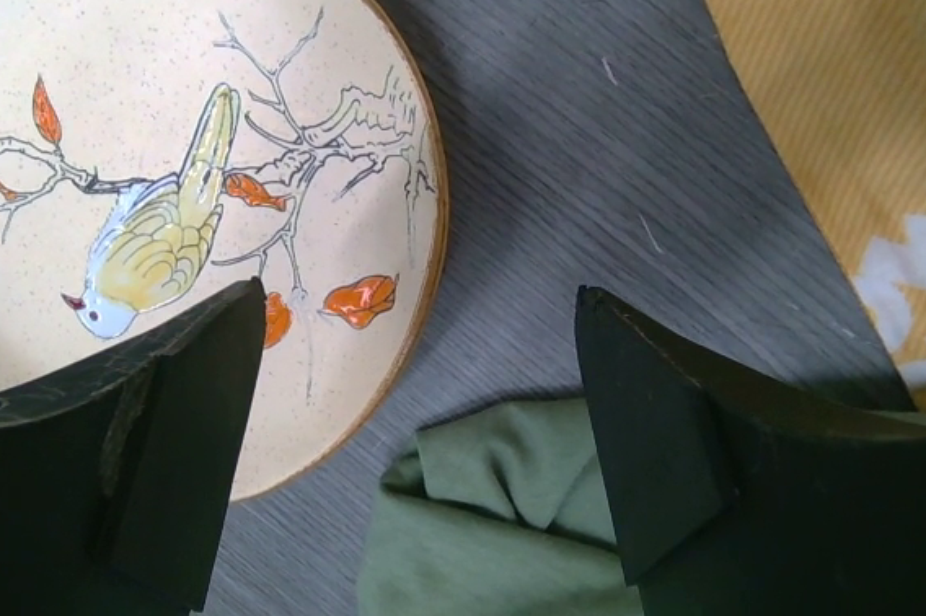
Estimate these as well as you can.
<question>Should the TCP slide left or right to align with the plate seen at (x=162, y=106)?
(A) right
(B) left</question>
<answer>B</answer>
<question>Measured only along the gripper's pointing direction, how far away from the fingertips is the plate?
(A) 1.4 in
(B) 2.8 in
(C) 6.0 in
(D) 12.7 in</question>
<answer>B</answer>
